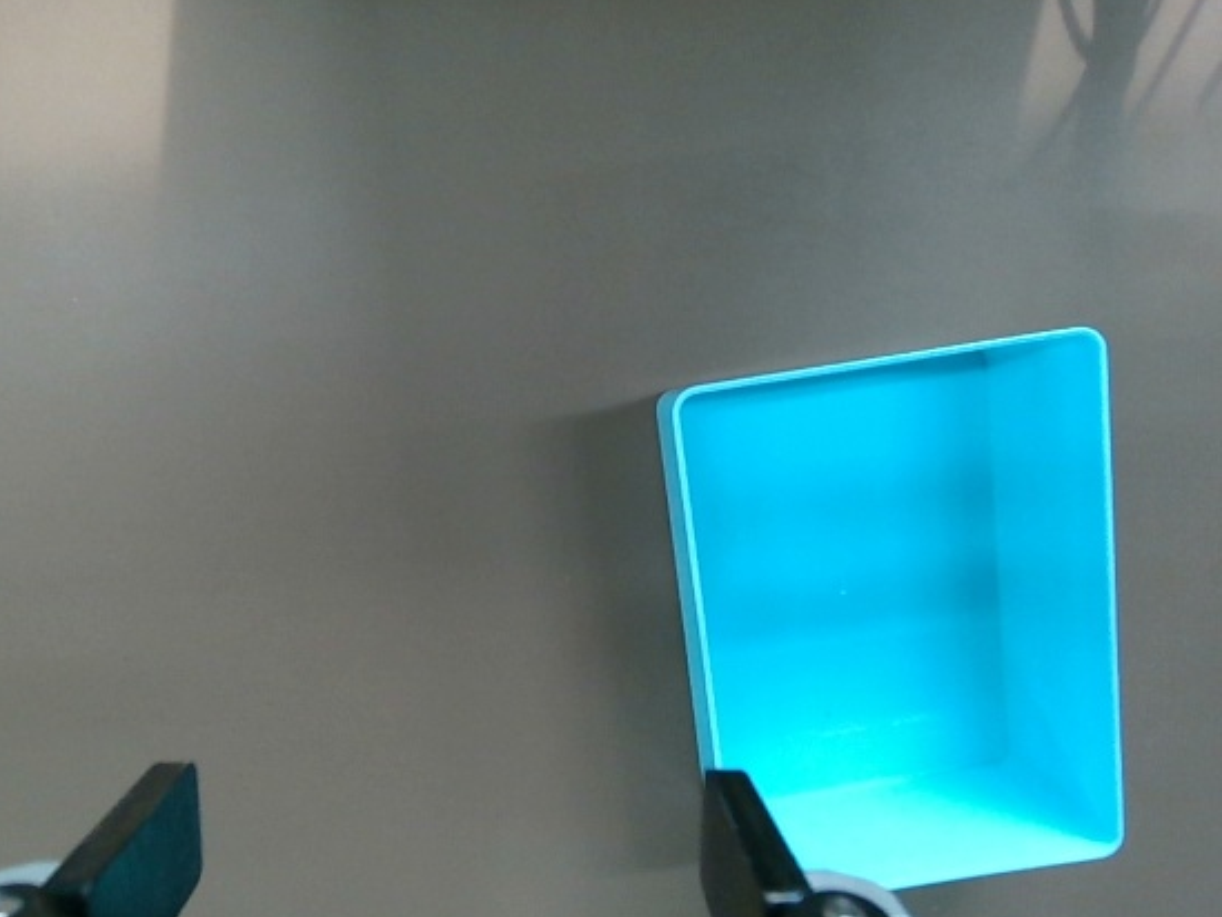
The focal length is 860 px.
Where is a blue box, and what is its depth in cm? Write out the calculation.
Location: (891, 608)
Endpoints: (879, 360), (943, 883)
Span in pixels = √((943 − 879)² + (883 − 360)²) = 527 px
Actual span ≈ 31.4 cm
Distance from the camera = focal length × actual span / span in pixels = 860 × 31.4 / 527 = 51.2 cm
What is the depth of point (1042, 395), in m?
0.51
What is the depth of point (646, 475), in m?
0.55
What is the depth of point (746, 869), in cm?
11.8
